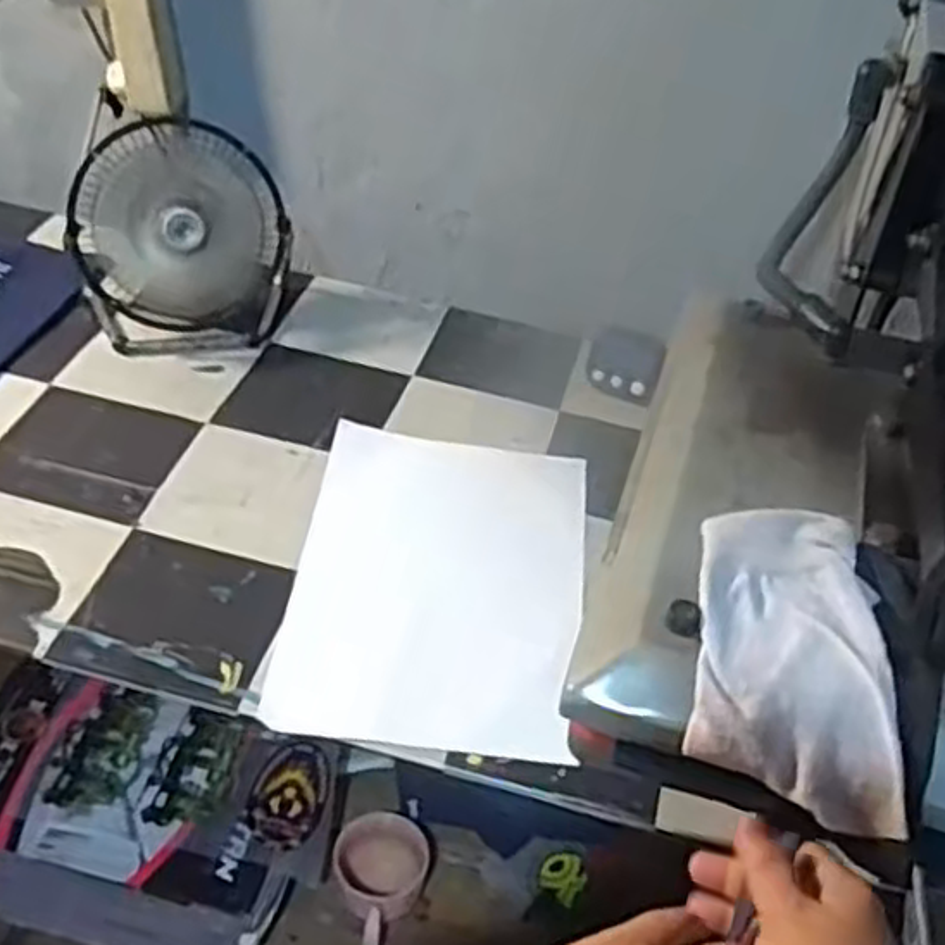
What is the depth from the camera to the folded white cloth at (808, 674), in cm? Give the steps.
Opposite edges: (819, 512), (821, 826)
True size across the view ~ 15.1 cm
Size in the image = sqrt((821 - 819)**2 + (826 - 512)**2) = 314 px
Focal length ~ 1060 px
Depth = focal length * true size / size in the image = 1060 * 15.1 / 314 = 51.0 cm
